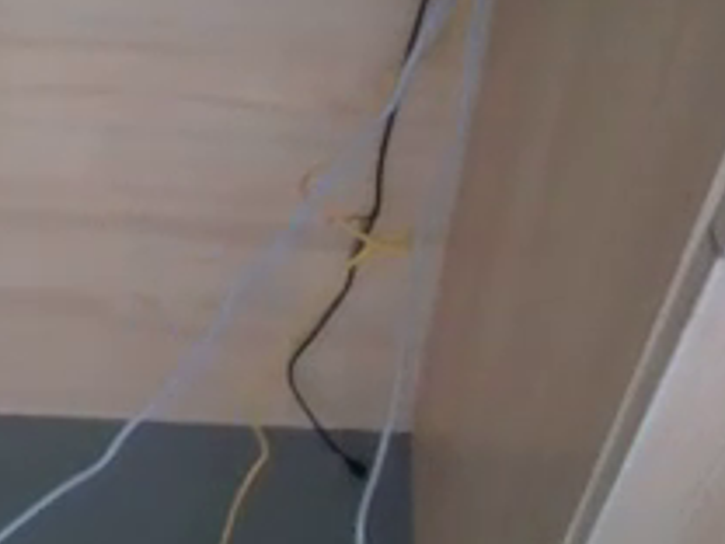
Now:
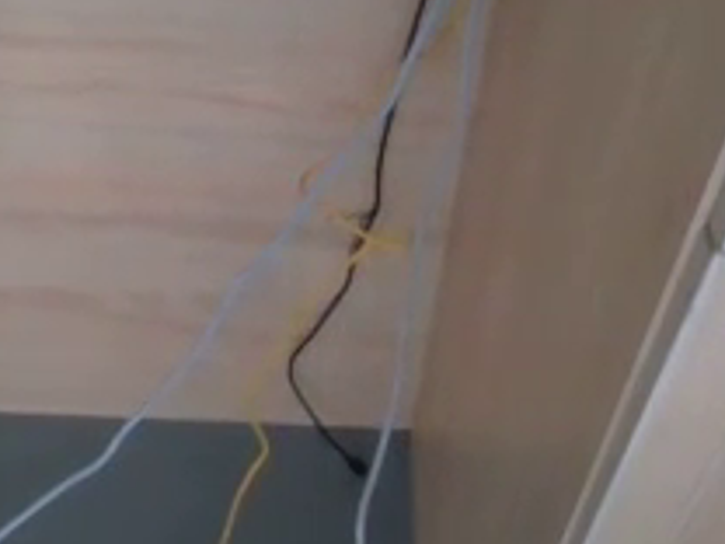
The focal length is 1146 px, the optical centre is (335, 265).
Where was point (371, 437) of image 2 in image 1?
[371, 440]
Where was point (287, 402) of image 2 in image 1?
[287, 405]
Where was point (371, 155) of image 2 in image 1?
[371, 157]
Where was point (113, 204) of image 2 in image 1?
[113, 205]
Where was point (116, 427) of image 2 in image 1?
[116, 429]
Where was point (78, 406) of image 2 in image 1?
[78, 408]
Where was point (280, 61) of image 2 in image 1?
[281, 63]
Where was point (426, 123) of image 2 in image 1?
[427, 126]
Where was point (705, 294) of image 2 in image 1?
[708, 298]
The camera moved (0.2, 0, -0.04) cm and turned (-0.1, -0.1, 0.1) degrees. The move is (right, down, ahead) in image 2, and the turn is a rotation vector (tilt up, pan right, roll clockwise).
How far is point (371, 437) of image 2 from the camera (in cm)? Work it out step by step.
Same point in image 1: (371, 440)
Lens distortion: small
With the camera's turn undone = (371, 440) rotated by (0.1, 0.1, -0.1) degrees = (373, 438)
Shift in x = 373 - 371 = 2 px, too small to triangulate
Estimated depth ~ 131.4 cm
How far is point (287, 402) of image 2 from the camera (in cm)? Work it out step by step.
Same point in image 1: (287, 405)
Lens distortion: small
With the camera's turn undone = (287, 405) rotated by (0.1, 0.1, -0.1) degrees = (289, 403)
Shift in x = 289 - 287 = 2 px, too small to triangulate
Estimated depth ~ 130.6 cm
